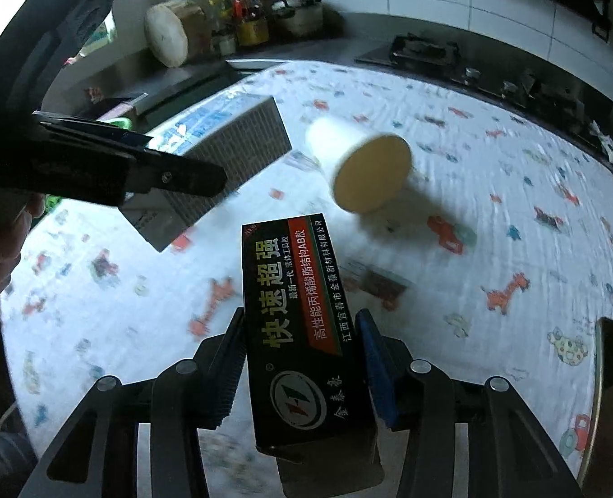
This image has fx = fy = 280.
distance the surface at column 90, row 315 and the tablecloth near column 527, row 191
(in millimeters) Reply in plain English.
Best guess: 459 mm.
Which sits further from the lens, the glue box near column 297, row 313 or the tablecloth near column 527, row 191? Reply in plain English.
The tablecloth, it's more distant.
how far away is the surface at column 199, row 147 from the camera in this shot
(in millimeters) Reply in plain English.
It's 132 mm away.
